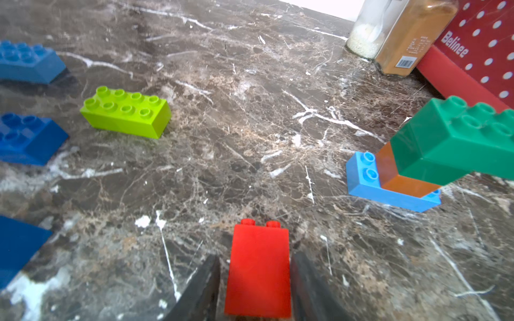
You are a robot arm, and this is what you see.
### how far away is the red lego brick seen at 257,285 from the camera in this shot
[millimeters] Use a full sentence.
The estimated depth of the red lego brick seen at 257,285 from the camera is 90 millimeters.

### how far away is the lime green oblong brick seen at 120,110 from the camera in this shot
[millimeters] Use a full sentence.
The estimated depth of the lime green oblong brick seen at 120,110 from the camera is 154 millimeters.

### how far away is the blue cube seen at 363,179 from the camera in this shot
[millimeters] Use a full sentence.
The estimated depth of the blue cube seen at 363,179 from the camera is 146 millimeters.

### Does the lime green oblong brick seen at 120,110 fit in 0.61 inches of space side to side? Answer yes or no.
No

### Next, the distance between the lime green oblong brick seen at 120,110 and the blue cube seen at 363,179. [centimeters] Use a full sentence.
Taking depth into account, the lime green oblong brick seen at 120,110 and the blue cube seen at 363,179 are 21.0 centimeters apart.

